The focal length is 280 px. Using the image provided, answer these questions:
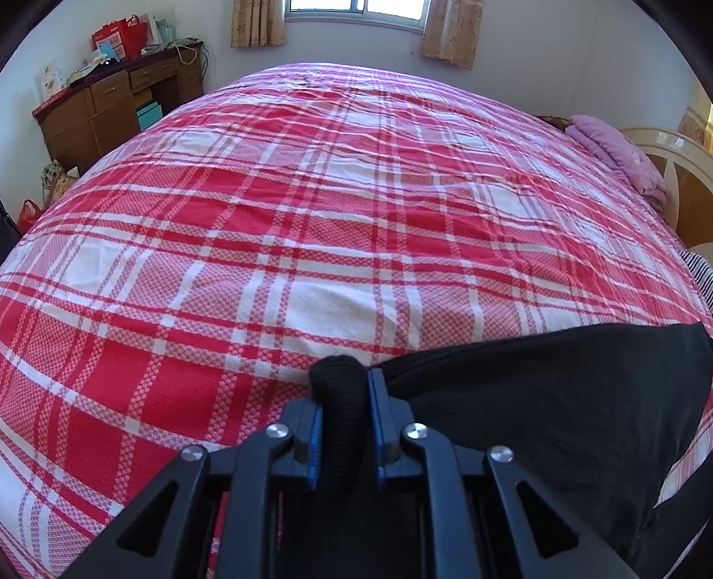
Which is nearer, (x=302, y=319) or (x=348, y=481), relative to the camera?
(x=348, y=481)

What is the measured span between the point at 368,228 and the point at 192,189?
13.8 centimetres

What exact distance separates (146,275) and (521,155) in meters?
0.54

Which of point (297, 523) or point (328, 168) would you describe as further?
point (328, 168)

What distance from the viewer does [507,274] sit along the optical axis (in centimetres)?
17.9

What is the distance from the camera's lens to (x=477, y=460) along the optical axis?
0.215 feet

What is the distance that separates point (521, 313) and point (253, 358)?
0.519 feet

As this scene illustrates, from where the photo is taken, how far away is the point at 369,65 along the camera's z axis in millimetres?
1504

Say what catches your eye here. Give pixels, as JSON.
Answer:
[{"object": "window", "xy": [354, 3]}, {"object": "wooden desk", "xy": [111, 109]}]

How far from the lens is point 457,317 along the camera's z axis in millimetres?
147

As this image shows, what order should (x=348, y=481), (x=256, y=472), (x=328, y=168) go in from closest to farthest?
(x=256, y=472)
(x=348, y=481)
(x=328, y=168)

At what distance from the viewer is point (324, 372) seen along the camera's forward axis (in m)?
0.10

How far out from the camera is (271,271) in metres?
0.14

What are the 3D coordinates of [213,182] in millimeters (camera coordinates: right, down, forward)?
(-112, -86, 189)

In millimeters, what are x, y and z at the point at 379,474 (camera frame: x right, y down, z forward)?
(7, 49, 63)

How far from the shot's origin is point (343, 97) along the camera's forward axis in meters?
0.42

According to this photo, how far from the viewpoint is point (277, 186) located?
0.20 meters

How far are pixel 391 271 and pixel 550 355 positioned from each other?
0.11 metres
